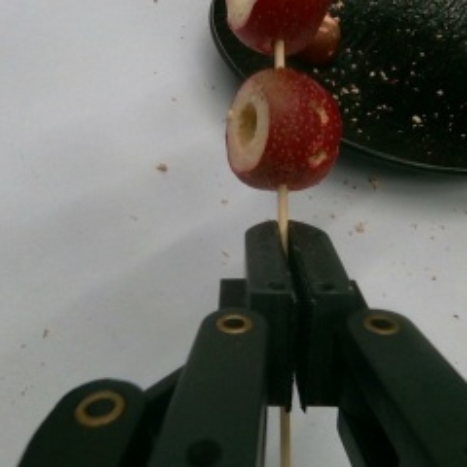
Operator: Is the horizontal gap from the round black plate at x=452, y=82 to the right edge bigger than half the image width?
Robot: no
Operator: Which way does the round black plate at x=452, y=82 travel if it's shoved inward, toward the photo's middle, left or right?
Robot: left
